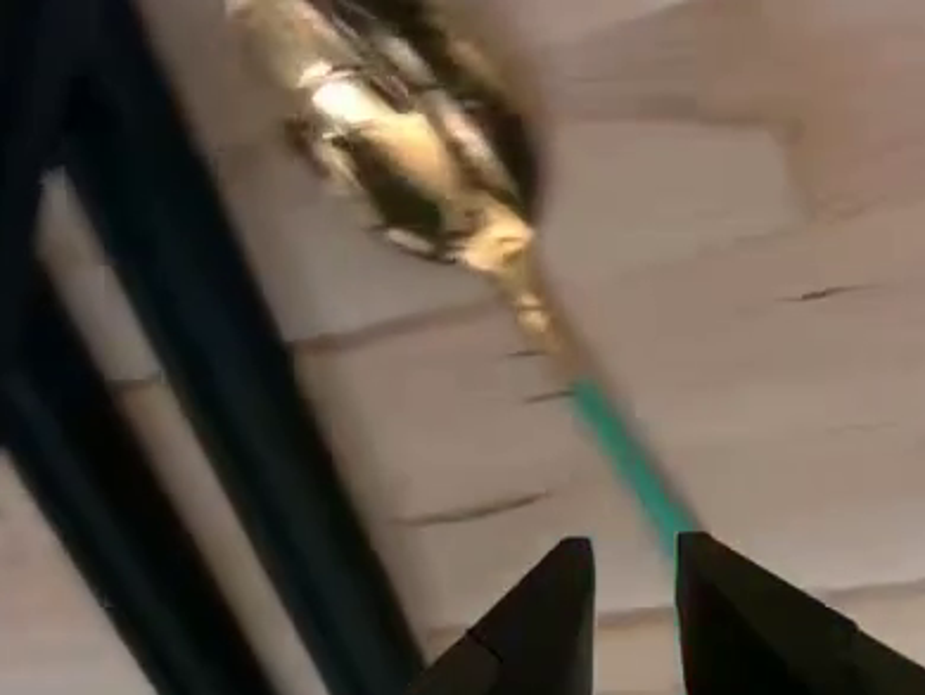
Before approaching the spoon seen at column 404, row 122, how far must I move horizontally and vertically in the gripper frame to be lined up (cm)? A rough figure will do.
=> left: 4 centimeters; up: 6 centimeters
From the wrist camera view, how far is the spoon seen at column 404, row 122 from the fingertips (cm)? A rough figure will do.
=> about 10 centimeters
